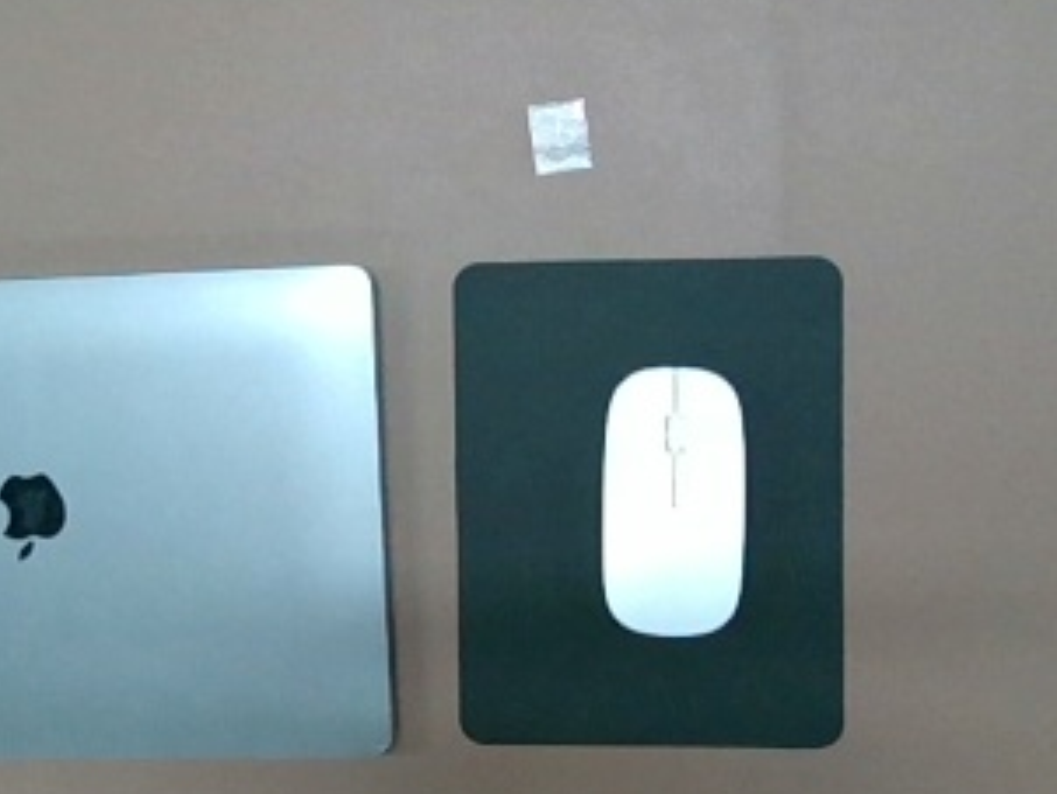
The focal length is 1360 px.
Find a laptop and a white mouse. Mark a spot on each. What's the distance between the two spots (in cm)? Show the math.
Laptop: pixel (36, 515), depth ~ 59.1 cm
White mouse: pixel (673, 459), depth ~ 57.3 cm
Gap in the image plane ~ 27.6 cm
Depth gap = 59.1 - 57.3 = 1.8 cm
Distance = sqrt(gap in the image plane**2 + depth gap**2) = sqrt(27.6**2 + 1.8**2) = 27.7 cm
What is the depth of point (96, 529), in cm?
58.9
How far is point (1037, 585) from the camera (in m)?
0.56
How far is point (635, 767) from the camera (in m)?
0.58
